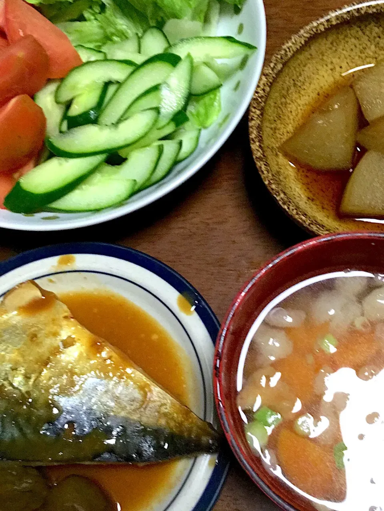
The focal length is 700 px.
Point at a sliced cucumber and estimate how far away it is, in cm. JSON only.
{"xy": [102, 136], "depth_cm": 32.2}
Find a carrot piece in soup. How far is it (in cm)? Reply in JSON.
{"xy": [310, 466], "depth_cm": 26.9}
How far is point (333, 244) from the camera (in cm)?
27.4
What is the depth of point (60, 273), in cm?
33.2
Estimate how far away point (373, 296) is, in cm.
28.3
